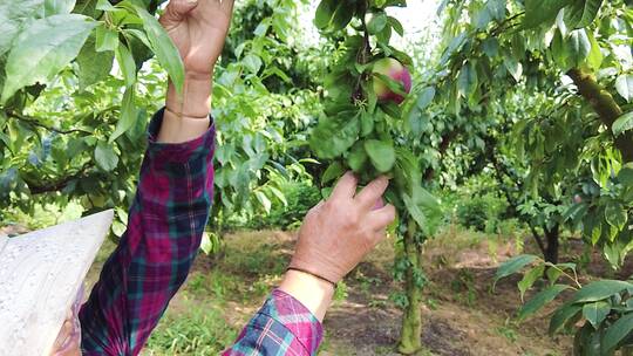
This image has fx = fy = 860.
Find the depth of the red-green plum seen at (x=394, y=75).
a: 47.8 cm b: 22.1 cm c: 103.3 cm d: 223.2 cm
c: 103.3 cm
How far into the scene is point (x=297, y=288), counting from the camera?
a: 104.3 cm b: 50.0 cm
a: 104.3 cm
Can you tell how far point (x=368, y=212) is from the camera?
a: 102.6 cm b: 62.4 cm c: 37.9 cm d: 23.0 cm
a: 102.6 cm
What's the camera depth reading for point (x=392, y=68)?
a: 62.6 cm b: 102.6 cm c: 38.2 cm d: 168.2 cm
b: 102.6 cm
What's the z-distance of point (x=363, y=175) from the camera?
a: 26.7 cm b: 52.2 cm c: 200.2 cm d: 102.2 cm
d: 102.2 cm
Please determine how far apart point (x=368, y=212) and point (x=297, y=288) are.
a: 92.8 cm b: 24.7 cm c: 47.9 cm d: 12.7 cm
d: 12.7 cm
